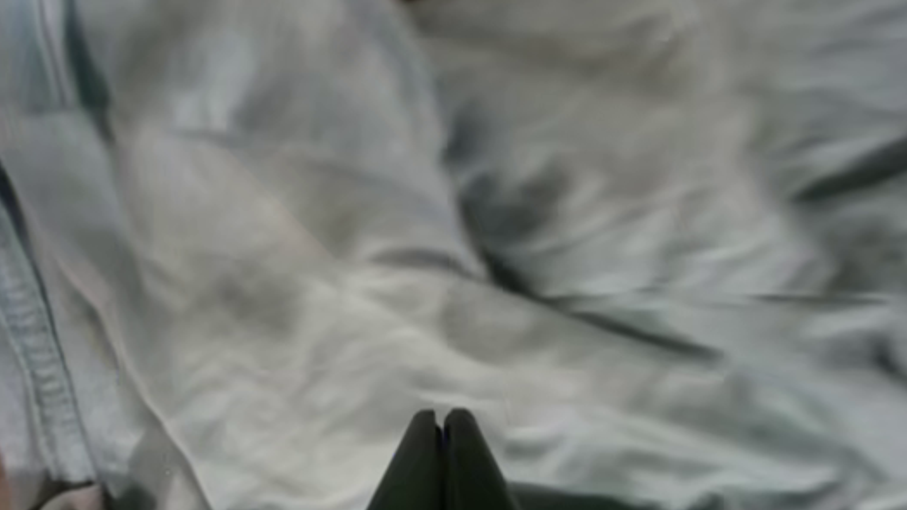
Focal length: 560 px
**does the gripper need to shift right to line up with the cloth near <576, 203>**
yes

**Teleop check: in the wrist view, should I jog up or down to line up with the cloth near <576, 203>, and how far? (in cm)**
Looks like 2.2 centimetres up.

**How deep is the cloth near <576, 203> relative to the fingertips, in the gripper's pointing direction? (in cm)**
5.1 centimetres in the pointing direction.

